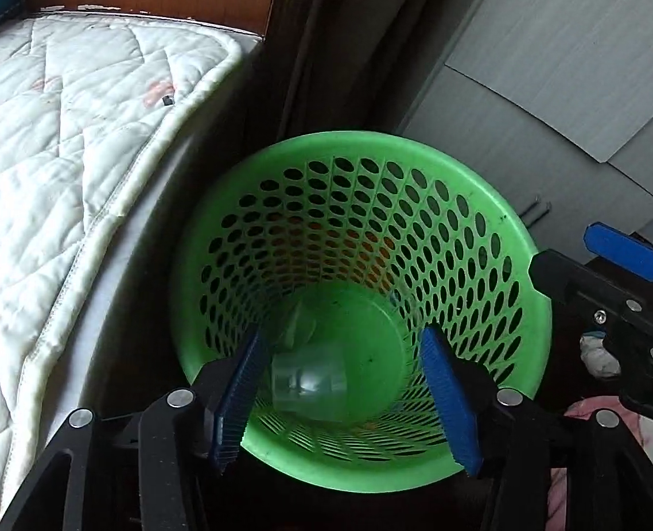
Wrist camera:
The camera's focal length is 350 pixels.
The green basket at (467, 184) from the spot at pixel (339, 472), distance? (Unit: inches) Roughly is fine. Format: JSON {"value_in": 9}
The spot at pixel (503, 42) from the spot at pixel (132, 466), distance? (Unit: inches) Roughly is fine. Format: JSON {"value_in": 21}
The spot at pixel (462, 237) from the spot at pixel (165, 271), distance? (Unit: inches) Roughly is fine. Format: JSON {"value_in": 10}
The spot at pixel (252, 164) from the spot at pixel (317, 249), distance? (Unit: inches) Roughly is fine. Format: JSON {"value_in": 6}
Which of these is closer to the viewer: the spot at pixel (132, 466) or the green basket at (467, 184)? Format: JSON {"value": "spot at pixel (132, 466)"}
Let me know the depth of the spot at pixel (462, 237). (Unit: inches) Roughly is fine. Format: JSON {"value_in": 12}
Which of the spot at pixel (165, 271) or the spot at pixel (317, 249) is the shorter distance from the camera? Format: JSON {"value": "spot at pixel (165, 271)"}
